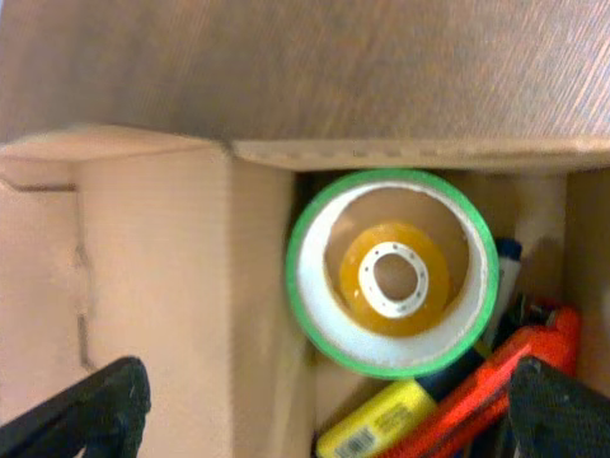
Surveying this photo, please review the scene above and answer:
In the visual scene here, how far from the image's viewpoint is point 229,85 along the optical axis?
0.24 meters

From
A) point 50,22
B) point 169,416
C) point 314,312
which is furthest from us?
point 50,22

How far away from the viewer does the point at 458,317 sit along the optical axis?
0.587 feet

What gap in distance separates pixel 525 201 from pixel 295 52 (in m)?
0.14

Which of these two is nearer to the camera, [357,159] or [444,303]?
[357,159]

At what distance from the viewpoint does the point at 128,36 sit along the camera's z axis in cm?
25.6

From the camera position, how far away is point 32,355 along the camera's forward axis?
0.720ft

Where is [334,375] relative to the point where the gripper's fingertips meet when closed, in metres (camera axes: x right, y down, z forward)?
(0.012, 0.050, 0.139)

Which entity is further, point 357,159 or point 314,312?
point 314,312

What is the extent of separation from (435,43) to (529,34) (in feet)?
0.15

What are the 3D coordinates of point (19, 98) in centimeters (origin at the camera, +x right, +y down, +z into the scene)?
(-18.7, -8.6, 28.2)

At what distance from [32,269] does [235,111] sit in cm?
13.1

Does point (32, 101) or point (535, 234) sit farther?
point (32, 101)

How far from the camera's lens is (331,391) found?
23.5 cm

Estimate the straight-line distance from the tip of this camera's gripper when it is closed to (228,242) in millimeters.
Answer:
66

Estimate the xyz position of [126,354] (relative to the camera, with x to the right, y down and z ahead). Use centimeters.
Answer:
(-8.2, 5.8, 19.5)

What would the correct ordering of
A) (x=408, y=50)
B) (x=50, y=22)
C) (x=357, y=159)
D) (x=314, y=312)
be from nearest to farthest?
(x=357, y=159) < (x=314, y=312) < (x=408, y=50) < (x=50, y=22)

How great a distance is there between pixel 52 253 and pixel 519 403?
8.50 inches

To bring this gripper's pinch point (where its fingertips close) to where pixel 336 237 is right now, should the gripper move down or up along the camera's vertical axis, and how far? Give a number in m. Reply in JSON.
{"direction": "up", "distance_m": 0.030}

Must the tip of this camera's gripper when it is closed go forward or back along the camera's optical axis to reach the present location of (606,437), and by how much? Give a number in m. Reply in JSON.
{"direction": "back", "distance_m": 0.035}

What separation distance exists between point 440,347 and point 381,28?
16.2cm

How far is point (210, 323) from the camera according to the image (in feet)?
0.50

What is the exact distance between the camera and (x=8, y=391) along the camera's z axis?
0.710ft

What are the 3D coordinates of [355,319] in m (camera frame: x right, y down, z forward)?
(0.026, 0.046, 0.208)

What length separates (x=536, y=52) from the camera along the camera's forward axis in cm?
19.3

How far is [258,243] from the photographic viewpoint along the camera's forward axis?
165mm

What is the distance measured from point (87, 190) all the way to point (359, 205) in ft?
0.44
